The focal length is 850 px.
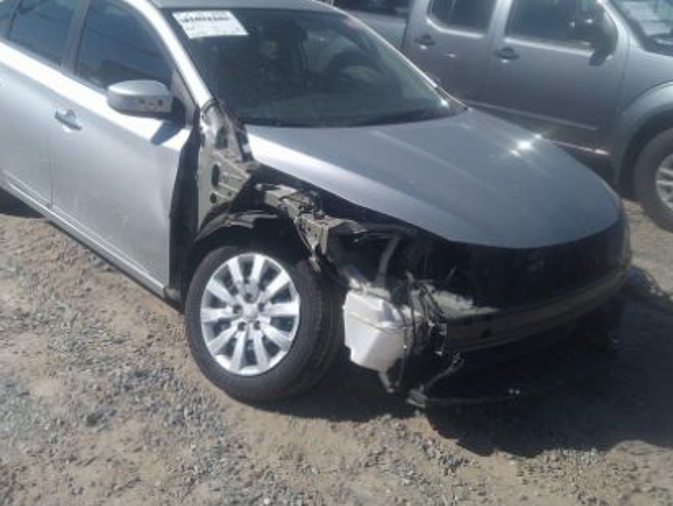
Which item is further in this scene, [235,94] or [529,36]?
[529,36]

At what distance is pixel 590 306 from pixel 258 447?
4.94 feet

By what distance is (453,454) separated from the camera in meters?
3.42

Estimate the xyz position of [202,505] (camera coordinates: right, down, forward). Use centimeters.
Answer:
(-47, 88, 301)

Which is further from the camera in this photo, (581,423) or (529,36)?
(529,36)

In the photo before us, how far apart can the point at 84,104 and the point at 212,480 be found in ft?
6.80

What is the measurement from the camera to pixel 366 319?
3151 millimetres

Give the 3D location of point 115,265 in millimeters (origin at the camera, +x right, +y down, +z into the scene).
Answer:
(-1110, 61, 4245)

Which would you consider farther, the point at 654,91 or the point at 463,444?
the point at 654,91

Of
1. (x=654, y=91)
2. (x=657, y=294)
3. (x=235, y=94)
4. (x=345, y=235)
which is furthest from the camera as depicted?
(x=654, y=91)

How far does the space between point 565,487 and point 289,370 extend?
3.71ft

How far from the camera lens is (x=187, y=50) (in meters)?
3.91

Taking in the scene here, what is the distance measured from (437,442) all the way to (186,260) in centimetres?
131

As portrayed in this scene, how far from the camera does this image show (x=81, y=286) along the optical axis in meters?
4.61

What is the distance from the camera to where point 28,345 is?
396 cm

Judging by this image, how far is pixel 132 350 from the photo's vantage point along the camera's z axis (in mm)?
3981

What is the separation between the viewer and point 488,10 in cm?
716

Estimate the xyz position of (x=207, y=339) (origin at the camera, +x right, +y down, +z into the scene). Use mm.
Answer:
(-551, 367, 3636)

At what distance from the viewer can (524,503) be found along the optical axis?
3.17 meters

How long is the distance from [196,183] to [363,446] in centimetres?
132

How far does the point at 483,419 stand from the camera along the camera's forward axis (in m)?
3.66

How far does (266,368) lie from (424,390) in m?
0.66

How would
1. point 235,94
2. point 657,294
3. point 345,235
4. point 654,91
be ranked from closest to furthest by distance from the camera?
point 345,235, point 235,94, point 657,294, point 654,91
